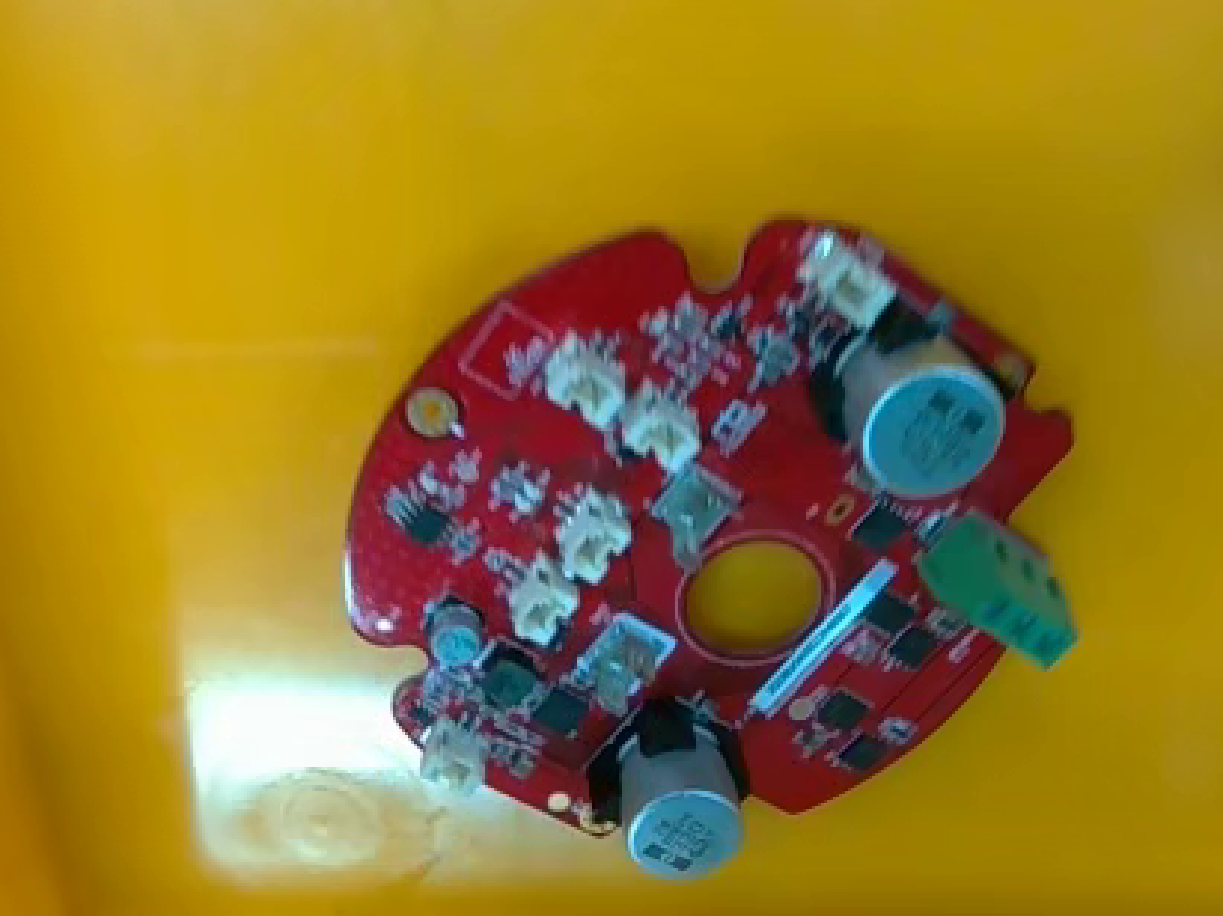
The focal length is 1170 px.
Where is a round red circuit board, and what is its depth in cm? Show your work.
Pixel: (721, 536)
Endpoints: (393, 716), (1000, 340)
Apparent size = sqrt((1000 - 393)^2 + (716 - 340)^2) = 714 px
Physical size: about 10.0 cm
Depth = focal length * physical size / apparent size = 1170 * 10.0 / 714 = 16.4 cm
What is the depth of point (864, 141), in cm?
13.9
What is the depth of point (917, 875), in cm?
18.4
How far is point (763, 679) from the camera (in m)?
0.164
